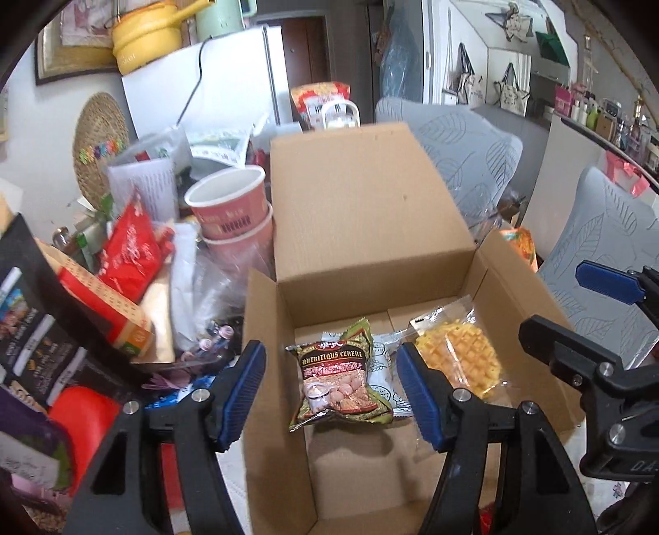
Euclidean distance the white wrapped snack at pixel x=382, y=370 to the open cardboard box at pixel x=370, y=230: 14.6 centimeters.
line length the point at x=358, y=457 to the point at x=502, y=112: 230.2 centimeters.
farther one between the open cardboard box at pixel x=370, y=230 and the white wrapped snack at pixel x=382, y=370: The open cardboard box.
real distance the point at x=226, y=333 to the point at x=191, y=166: 27.6 centimeters.
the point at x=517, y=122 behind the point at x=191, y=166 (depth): 92.1 centimeters.
